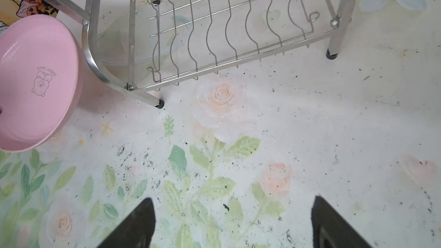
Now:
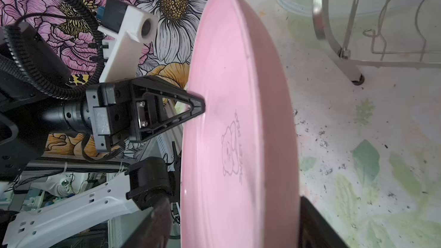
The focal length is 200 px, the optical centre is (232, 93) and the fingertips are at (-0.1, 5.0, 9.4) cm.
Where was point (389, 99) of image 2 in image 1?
[180, 110]
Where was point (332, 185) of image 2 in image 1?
[163, 193]
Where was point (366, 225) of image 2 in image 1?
[189, 207]
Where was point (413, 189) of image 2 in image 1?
[205, 163]
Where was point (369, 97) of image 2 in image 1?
[169, 113]
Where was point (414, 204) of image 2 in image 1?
[208, 172]
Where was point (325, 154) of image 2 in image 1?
[152, 171]
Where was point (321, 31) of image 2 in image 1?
[102, 77]
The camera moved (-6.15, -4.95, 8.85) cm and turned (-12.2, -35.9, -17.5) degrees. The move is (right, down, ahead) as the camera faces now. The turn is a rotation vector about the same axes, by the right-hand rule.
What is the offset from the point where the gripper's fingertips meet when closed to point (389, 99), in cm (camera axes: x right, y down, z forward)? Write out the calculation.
Same point in image 1: (180, 110)
Lens distortion: small
Corrected for the turn = (180, 110) rotated by (12.2, 35.9, 17.5) degrees = (313, 69)
Parallax in x = 313 - 389 = -76 px
Pixels from centre = 313 - 232 = 81 px
Depth = (focal length * move right - pixels from centre * move ahead) / parallax = (200 * (-6.15) - 81 * 8.85) / (-76) = (-1230 - 716.85) / (-76) = -1946.85 / (-76) = 25.6 cm
Right of the camera ~ 20.1 cm
Down from the camera ~ 0.6 cm
From the fingertips = (right, down, depth) - fingertips = (20.1, 0.6, 25.6) - (-0.1, 5.0, 9.4) = (20.2, -4.4, 16.2) cm
Between the fingers? no
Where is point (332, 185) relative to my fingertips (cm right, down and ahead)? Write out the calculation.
Same point in image 1: (163, 193)
Lens distortion: small
Corrected for the turn = (163, 193) rotated by (12.2, 35.9, 17.5) degrees = (273, 137)
Parallax in x = 273 - 332 = -59 px
Pixels from centre = 273 - 232 = 41 px
Depth = (focal length * move right - pixels from centre * move ahead) / parallax = (200 * (-6.15) - 41 * 8.85) / (-59) = (-1230 - 362.85) / (-59) = -1592.85 / (-59) = 27.0 cm
Right of the camera ~ 13.4 cm
Down from the camera ~ 11.5 cm
From the fingertips = (right, down, depth) - fingertips = (13.4, 11.5, 27.0) - (-0.1, 5.0, 9.4) = (13.5, 6.5, 17.6) cm
Between the fingers? no
